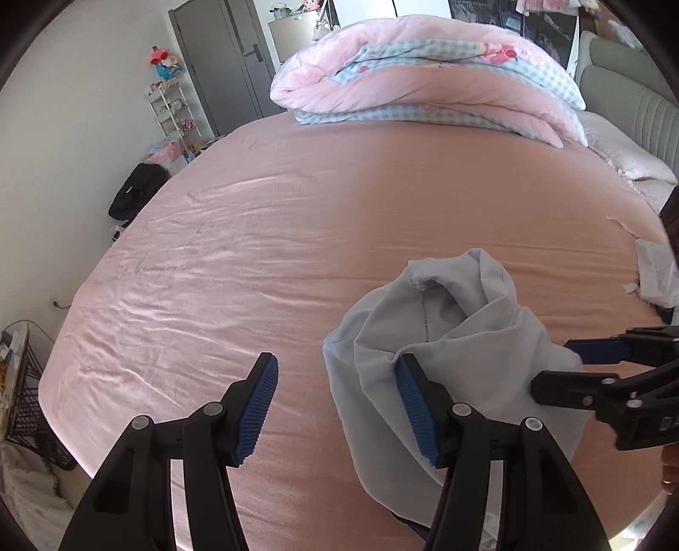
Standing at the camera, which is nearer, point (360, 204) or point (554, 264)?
point (554, 264)

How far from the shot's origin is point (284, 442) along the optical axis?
0.185m

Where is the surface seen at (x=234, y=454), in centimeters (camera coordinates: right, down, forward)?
(-3.1, 4.9, 6.2)

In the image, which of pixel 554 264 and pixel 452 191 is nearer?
pixel 554 264

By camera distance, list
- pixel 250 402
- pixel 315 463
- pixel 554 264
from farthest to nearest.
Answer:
pixel 554 264 > pixel 315 463 > pixel 250 402

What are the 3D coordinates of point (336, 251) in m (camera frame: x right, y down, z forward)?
(-0.001, -0.046, 0.323)

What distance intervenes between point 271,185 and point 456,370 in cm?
49.4

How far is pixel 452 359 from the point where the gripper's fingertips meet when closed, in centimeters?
5.9

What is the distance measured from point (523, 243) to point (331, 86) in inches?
24.88

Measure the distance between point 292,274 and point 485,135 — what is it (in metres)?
0.628

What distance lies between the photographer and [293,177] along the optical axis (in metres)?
0.498

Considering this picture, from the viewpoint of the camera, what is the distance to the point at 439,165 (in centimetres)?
43.0

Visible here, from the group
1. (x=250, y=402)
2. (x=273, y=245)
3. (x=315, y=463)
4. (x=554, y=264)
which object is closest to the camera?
(x=250, y=402)

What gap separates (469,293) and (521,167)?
469 mm

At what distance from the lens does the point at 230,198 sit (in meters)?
0.500

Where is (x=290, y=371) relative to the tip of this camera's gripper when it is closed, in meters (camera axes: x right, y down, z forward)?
(-0.042, 0.042, 0.098)

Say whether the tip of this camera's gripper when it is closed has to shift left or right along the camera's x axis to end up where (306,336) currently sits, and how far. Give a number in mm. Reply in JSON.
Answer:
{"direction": "left", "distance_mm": 30}

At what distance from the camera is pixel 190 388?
0.231m

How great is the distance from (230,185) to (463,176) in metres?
0.505

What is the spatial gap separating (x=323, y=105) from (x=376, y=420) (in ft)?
2.448

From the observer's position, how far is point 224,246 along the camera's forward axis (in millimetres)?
383

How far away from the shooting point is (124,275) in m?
0.408

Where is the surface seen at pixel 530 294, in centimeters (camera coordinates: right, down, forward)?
(20.6, 0.7, 22.4)

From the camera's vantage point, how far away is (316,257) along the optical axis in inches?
12.66

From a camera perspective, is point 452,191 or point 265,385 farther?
point 452,191

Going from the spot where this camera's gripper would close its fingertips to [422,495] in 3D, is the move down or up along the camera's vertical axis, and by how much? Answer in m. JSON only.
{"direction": "down", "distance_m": 0.087}

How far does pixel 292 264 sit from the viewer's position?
0.322 metres
